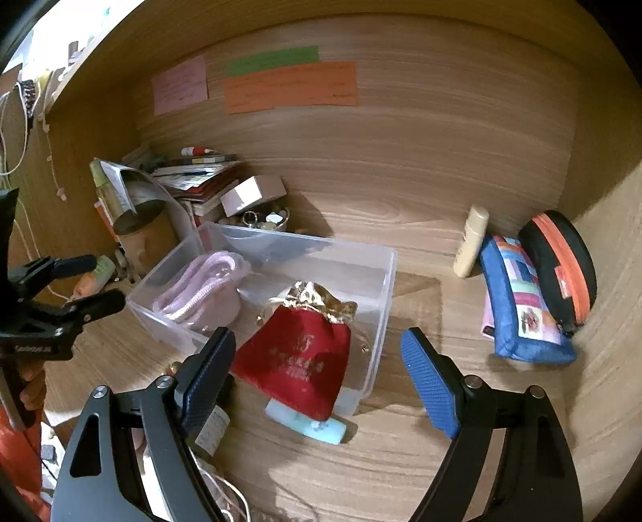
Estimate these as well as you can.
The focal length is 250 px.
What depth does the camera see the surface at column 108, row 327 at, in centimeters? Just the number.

27.2

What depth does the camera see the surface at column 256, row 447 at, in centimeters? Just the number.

17.0

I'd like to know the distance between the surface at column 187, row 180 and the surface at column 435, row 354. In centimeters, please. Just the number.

34.3

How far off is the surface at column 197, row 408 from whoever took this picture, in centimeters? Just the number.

6.6

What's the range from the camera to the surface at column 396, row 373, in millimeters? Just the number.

221

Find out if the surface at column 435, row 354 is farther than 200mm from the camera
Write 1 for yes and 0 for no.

0

